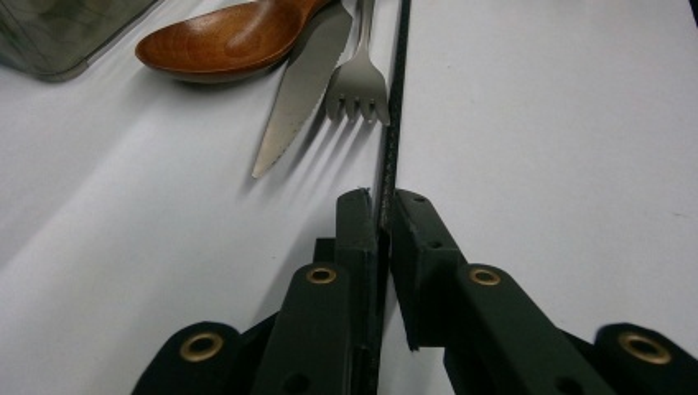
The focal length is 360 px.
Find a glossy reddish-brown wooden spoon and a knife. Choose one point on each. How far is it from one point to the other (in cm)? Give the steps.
Glossy reddish-brown wooden spoon: pixel (226, 45), depth ≈ 13.5 cm
Knife: pixel (313, 56), depth ≈ 14.6 cm
Offset in the image plane ≈ 3.2 cm
Depth offset = 14.6 - 13.5 = 1.1 cm
Total distance = √(offset in the image plane² + depth offset²) = √(3.2² + 1.1²) = 3.4 cm
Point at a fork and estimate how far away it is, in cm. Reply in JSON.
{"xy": [358, 81], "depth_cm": 14.5}
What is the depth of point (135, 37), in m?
0.15
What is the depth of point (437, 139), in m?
0.14
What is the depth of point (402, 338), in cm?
9.5
